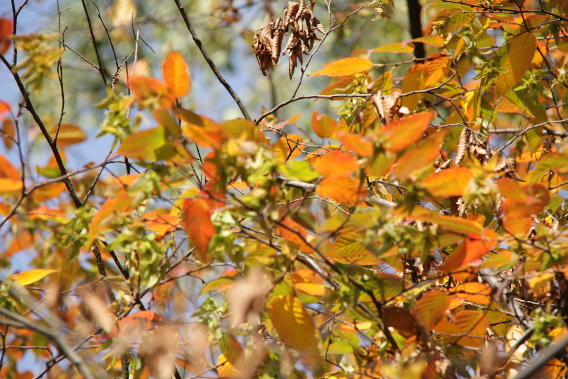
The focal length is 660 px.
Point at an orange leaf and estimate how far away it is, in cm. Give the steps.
Position in the image: (452, 223)
Opposite edges: (411, 216), (481, 230)
Size in pixels = sqrt((481 - 411)^2 + (230 - 216)^2) = 71 px
Real size ≈ 7.0 cm
Distance = focal length * real size / size in pixels = 660 * 7.0 / 71 = 65.1 cm
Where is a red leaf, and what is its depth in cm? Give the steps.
Position in the image: (198, 225)
Opposite edges: (193, 199), (205, 261)
Size in pixels = sqrt((205 - 193)^2 + (261 - 199)^2) = 63 px
Real size ≈ 6.3 cm
Distance = focal length * real size / size in pixels = 660 * 6.3 / 63 = 66.0 cm
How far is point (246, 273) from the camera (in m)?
0.694
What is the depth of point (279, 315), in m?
0.695
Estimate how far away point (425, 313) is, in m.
0.711
